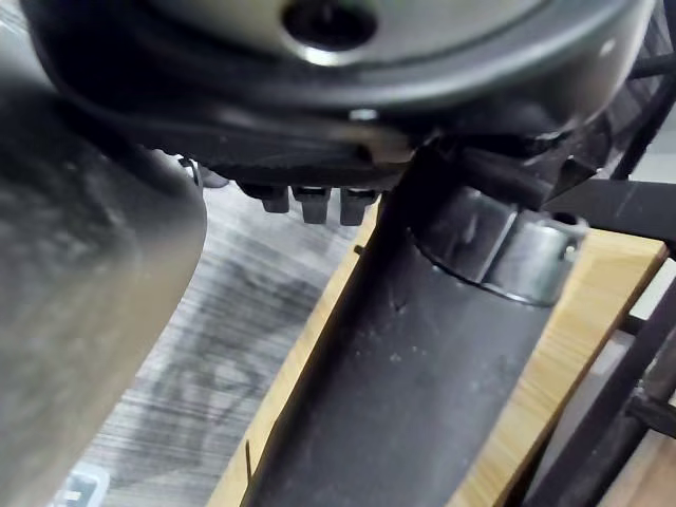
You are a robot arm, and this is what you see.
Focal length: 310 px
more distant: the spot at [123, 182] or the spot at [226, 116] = spot at [123, 182]
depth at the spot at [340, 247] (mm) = 710
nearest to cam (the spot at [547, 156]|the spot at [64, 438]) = spot at [547, 156]
